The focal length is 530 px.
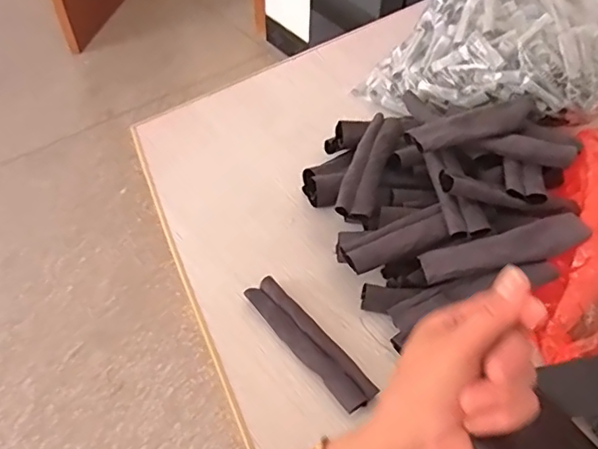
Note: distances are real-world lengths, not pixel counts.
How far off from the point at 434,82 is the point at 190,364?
951 millimetres

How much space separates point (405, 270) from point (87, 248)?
4.161 ft

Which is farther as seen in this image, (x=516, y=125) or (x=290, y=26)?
(x=290, y=26)

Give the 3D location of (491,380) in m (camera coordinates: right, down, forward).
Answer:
(0.106, 0.086, 0.290)

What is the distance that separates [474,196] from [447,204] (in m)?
0.028

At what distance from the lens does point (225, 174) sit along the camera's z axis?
0.736 meters

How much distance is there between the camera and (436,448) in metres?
0.290

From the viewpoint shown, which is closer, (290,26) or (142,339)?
(142,339)

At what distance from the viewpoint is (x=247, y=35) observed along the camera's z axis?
2.223 metres

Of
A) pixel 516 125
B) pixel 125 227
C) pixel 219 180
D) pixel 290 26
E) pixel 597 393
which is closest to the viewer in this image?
pixel 597 393

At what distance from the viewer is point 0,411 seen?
48.15 inches

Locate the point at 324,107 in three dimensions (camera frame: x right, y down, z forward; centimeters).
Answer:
(3.6, -16.4, 74.4)

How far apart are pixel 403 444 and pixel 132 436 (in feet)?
3.473

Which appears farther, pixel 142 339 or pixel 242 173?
pixel 142 339

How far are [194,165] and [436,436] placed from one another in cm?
52.8

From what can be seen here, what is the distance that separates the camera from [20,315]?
140.8 cm

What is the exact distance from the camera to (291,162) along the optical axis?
735mm

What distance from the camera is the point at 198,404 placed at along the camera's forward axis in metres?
1.235

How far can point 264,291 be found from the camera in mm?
504

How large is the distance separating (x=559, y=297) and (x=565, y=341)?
39 millimetres

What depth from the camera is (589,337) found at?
0.450 meters

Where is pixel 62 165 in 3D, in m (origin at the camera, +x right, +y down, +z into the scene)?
(-0.776, -0.195, 1.744)

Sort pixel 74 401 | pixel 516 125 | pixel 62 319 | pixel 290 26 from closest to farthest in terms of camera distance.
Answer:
pixel 516 125
pixel 74 401
pixel 62 319
pixel 290 26
